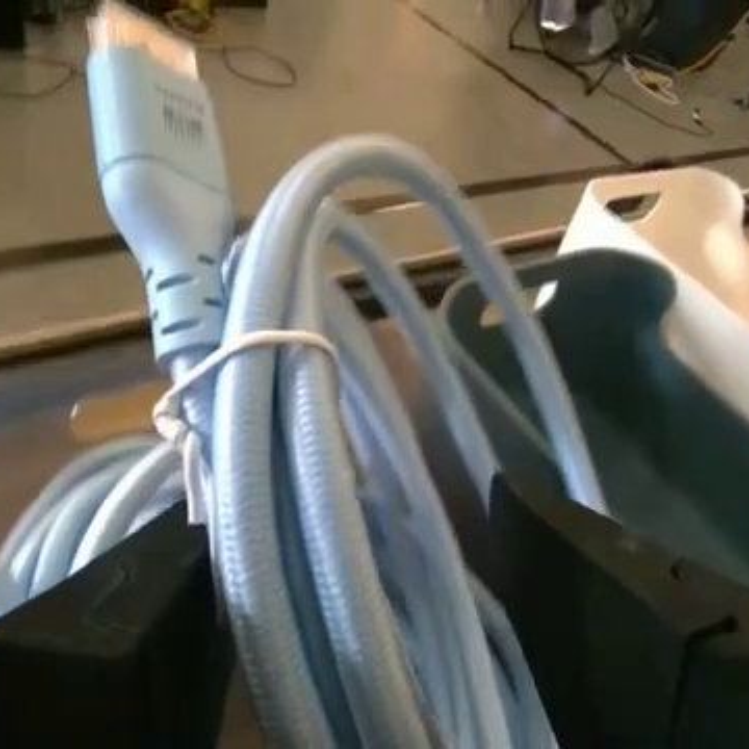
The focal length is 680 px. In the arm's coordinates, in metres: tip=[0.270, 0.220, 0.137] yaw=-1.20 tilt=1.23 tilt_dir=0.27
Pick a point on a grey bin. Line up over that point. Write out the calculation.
Grey bin: pixel (710, 496)
Spot straight below the gripper: (373, 497)
Error right in the image ~ 0.203 m
Error up in the image ~ 0.126 m
Image right, in the arm's axes = (cos(yaw), sin(yaw)) = (cos(-1.20), sin(-1.20)) = (0.362, -0.932)
Image up, in the arm's axes = (-sin(yaw), cos(yaw)) = (0.932, 0.362)
Move = error right * image right + error up * image up = 0.203 * (0.362, -0.932) + 0.126 * (0.932, 0.362) = (0.191, -0.144) m
Goal = tip + move = (0.270, 0.220) + (0.191, -0.144) = (0.461, 0.076) m
Distance to move = sqrt(0.191**2 + (-0.144)**2) = 0.239 m
Lined up already (within 0.02 m)? 0.239 >= 0.02, so no
